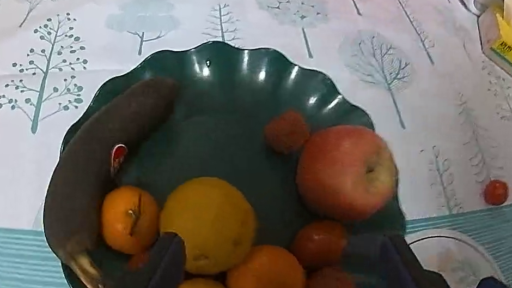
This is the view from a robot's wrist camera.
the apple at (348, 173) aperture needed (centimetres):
6.7
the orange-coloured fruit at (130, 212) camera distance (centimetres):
17.1
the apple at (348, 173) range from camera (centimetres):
19.7
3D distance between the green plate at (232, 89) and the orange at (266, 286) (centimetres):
15.3
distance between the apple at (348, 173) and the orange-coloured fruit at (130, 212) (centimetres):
12.8
